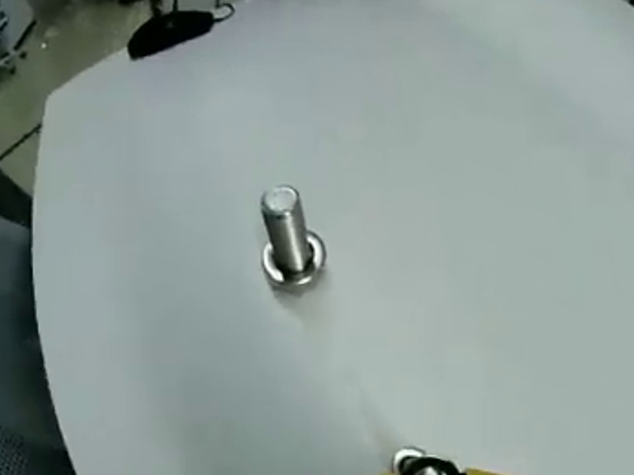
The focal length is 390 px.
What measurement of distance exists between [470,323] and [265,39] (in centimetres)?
36.8

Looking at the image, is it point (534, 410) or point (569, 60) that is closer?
point (534, 410)

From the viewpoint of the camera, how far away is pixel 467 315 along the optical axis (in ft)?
0.673

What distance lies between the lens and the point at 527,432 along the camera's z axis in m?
0.164

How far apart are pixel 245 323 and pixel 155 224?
10.6 cm

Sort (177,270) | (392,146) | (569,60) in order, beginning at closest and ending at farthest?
(177,270), (392,146), (569,60)

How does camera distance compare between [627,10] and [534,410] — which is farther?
[627,10]

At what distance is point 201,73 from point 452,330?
0.342 metres

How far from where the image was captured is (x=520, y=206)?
0.246m

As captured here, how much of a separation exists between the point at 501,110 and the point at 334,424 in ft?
0.962

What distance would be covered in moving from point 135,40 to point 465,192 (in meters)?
0.438

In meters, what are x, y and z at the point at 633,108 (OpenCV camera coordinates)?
(0.354, -0.178, 0.328)

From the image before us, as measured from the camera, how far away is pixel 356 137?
0.948 ft

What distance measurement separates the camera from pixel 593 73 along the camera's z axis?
36.3cm

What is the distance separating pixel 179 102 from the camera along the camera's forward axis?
0.339 m

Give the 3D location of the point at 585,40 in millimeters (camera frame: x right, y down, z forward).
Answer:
(364, -320, 419)

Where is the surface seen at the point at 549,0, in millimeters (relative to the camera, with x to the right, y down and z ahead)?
(365, -452, 505)

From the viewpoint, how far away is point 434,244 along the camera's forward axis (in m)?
0.232

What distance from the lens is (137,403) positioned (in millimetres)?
193

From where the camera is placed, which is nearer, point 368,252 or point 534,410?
point 534,410

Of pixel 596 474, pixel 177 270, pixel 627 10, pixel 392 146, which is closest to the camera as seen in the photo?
pixel 596 474

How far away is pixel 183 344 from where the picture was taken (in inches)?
8.26

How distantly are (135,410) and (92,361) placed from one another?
0.048m
